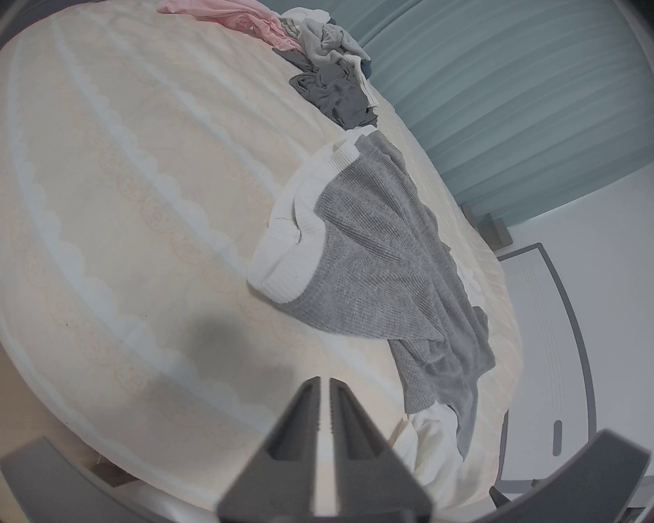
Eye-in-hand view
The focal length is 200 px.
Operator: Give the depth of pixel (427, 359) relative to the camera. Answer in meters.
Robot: 0.213 m, roughly.
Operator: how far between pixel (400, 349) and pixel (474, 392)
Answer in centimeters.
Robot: Looks like 32.5 cm.
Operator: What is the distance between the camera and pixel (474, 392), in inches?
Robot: It's 12.7 in away.
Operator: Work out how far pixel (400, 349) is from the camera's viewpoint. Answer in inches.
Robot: The camera is 7.8 in from pixel (400, 349).
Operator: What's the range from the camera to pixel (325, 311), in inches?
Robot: That's 5.9 in.
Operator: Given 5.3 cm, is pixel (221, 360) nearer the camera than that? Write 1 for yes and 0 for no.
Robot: 0
